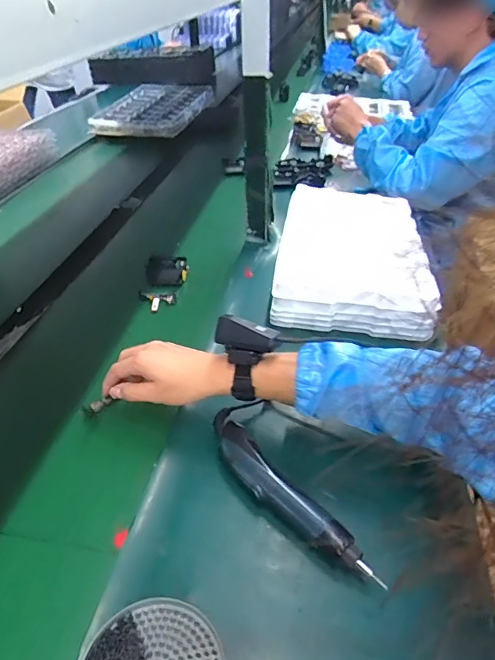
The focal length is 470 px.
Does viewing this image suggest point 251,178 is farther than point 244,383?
Yes

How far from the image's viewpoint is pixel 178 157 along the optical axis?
59.90 inches

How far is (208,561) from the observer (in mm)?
457

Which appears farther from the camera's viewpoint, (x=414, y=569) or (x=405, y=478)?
(x=405, y=478)

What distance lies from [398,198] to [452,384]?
2.196 ft

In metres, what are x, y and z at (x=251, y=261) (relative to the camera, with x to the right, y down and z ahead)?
(0.007, -0.129, 0.877)

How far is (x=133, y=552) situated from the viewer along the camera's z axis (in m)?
0.454

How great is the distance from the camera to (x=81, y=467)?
0.553m

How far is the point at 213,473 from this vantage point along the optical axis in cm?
52.4

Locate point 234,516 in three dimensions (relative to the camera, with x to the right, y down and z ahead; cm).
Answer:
(-1.4, 19.8, 49.4)

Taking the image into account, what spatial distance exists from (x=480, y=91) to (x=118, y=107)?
116.8 centimetres

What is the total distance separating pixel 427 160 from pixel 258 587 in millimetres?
901

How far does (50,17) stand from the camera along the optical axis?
0.870 feet

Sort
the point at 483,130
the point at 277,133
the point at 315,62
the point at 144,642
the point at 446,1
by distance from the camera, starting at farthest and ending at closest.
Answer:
1. the point at 315,62
2. the point at 277,133
3. the point at 446,1
4. the point at 483,130
5. the point at 144,642

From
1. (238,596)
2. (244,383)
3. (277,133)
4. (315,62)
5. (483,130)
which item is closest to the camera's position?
(238,596)

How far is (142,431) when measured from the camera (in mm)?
595

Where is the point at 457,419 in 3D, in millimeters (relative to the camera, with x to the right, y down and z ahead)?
(200, 86, 444)

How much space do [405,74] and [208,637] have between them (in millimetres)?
1930

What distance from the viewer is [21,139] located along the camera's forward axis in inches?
52.94

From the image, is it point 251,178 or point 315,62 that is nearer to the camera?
point 251,178

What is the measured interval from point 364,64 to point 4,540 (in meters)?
2.126

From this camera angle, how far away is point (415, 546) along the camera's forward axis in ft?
1.525

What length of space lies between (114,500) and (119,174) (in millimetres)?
1137
